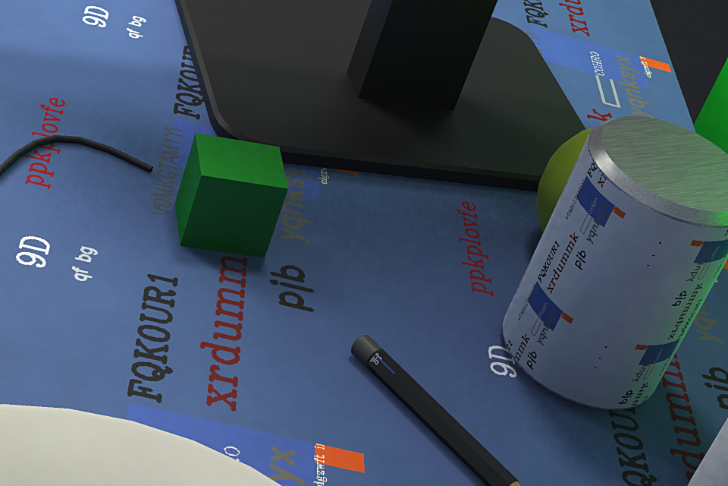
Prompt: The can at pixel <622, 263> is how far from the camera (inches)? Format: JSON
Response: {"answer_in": 24.9}

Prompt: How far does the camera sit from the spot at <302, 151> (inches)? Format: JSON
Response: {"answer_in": 29.8}

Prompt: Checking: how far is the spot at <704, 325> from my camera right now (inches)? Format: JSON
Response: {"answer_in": 29.9}

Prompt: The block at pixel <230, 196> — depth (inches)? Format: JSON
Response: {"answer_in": 26.3}

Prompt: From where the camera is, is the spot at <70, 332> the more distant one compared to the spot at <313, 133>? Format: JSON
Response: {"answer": false}

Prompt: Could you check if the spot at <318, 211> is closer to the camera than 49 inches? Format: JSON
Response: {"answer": true}

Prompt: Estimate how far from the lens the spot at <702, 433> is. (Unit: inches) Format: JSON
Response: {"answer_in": 27.1}

